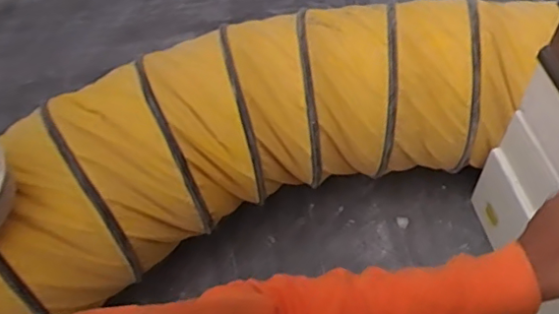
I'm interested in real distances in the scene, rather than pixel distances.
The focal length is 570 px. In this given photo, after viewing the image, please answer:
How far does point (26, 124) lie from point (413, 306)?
0.69m

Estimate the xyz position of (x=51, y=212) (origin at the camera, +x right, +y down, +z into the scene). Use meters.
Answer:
(-0.304, 0.073, 0.805)

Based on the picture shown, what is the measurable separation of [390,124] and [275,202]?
282 millimetres

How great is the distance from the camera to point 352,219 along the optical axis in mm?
1075

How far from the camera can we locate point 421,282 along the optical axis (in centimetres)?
45.4

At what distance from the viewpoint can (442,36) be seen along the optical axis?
0.90 m

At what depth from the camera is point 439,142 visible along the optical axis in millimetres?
928

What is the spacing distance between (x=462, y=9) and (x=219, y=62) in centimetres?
41.1

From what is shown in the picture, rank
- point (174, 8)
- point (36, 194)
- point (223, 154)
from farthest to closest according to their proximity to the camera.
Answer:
point (174, 8)
point (223, 154)
point (36, 194)

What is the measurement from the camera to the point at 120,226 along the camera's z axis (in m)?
0.85

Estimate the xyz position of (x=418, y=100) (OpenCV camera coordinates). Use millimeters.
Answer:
(221, -89, 889)

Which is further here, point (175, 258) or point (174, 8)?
point (174, 8)

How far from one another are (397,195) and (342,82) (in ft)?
0.96

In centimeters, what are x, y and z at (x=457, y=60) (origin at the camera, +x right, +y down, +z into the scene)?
(28.4, -15.4, 88.8)

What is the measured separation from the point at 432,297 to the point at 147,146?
0.53m

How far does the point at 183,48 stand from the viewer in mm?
944

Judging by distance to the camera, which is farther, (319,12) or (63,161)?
(319,12)

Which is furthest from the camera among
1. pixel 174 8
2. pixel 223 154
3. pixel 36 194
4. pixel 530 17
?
pixel 174 8

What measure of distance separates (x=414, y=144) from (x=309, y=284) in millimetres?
523

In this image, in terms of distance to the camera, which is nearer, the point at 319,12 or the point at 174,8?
the point at 319,12

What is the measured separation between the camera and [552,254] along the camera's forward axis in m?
0.43

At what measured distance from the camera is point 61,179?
82.1cm

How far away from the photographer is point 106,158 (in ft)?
2.79
